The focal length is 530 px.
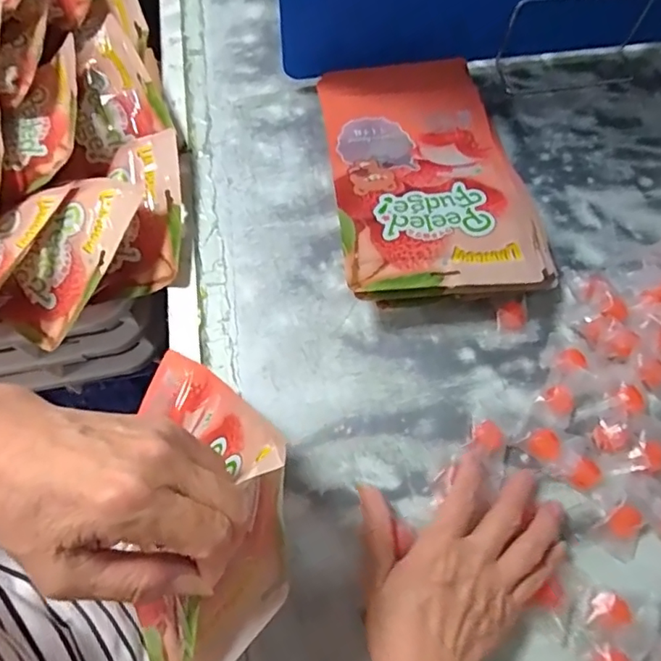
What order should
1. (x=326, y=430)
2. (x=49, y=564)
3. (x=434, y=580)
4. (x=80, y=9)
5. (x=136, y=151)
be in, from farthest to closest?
(x=80, y=9)
(x=136, y=151)
(x=326, y=430)
(x=434, y=580)
(x=49, y=564)

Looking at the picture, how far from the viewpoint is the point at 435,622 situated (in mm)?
310

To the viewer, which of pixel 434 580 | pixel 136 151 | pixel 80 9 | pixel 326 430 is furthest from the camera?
pixel 80 9

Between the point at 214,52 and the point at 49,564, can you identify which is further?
the point at 214,52

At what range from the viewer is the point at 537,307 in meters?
0.458

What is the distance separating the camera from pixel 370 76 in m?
0.547

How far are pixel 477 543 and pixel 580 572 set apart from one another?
0.307 feet

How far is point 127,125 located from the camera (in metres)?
0.528

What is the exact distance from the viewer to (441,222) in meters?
0.437

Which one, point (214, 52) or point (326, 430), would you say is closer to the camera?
point (326, 430)

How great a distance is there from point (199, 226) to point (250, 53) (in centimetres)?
23.4

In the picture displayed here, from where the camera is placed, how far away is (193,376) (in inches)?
15.67

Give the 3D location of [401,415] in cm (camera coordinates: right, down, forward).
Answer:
(5.6, 6.6, 41.2)

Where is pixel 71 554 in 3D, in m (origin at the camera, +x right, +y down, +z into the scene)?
(-0.105, 0.090, 0.214)

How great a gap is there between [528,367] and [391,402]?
11.7 centimetres

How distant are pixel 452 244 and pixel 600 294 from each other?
0.134 meters

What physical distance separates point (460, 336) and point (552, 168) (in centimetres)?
21.3

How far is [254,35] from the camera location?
0.599 meters

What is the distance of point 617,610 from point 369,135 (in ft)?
1.412

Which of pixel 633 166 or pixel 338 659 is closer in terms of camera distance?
pixel 338 659

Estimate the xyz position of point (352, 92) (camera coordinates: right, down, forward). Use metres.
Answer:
(0.023, -0.243, 0.540)

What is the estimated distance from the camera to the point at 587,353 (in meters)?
0.436

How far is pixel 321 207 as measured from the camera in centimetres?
49.4
